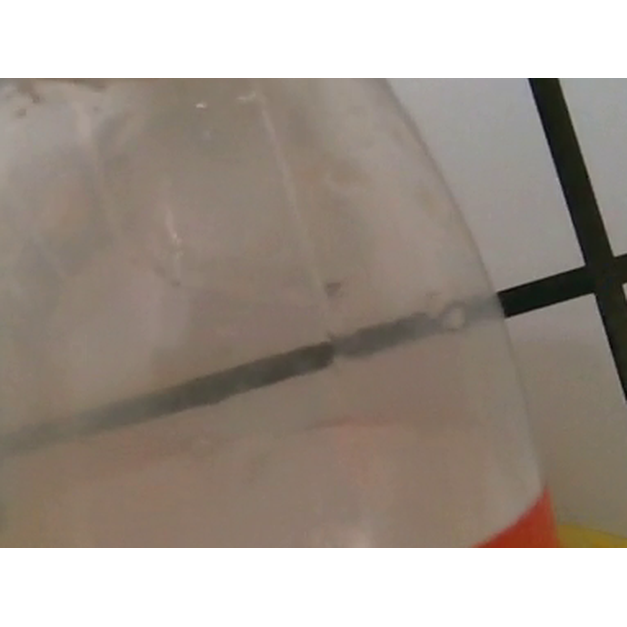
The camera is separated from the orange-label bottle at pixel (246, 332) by 85 mm.
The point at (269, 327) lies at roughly 85 mm from the camera.
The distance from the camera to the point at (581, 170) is 96 mm.
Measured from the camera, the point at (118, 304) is 85 mm away.
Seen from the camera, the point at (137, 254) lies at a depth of 86 mm.
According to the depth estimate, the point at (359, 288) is 88 mm from the camera.
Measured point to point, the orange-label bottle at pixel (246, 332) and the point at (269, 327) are 3 mm apart.
